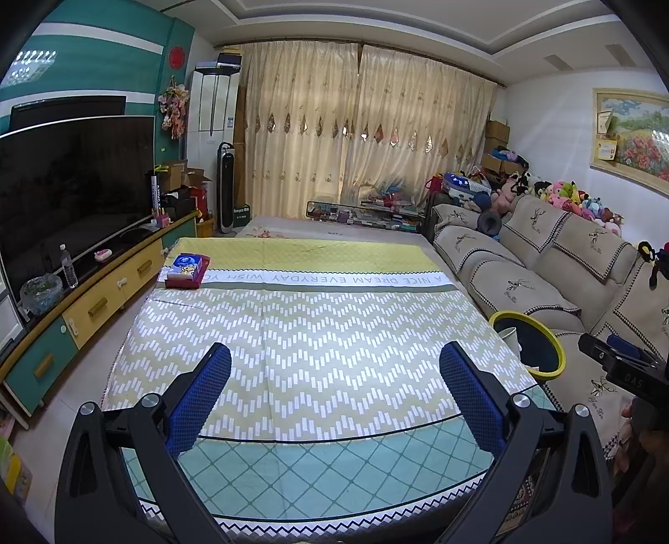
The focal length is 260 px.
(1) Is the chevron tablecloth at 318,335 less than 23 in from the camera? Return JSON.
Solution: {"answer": true}
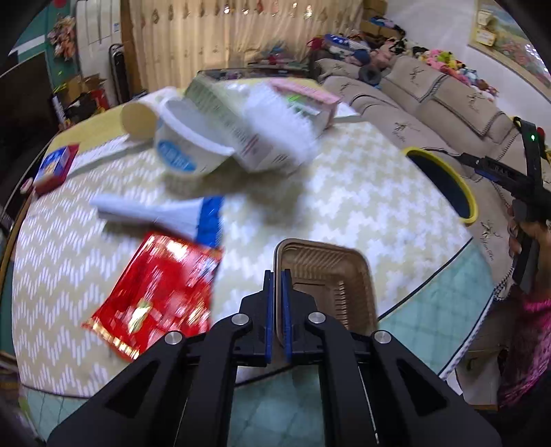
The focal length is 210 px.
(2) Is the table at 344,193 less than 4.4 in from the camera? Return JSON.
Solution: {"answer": false}
